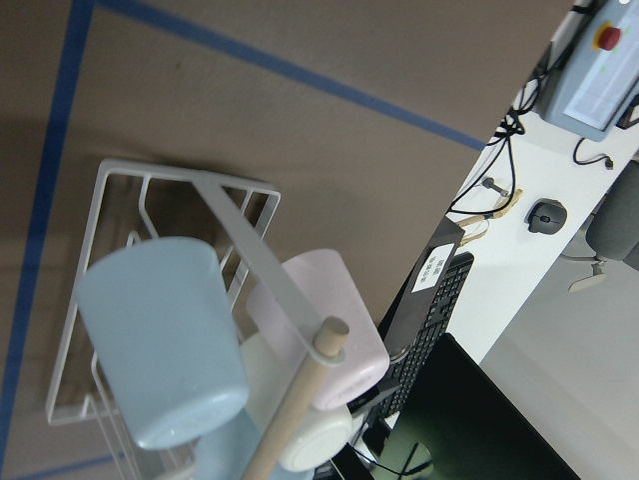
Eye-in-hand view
Input: What is the true length of the light blue cup at pixel (152, 300), not its size in pixels?
Output: 10.0 centimetres
Input: Estimate depth: the light blue cup at pixel (152, 300).
Output: 22.4 centimetres
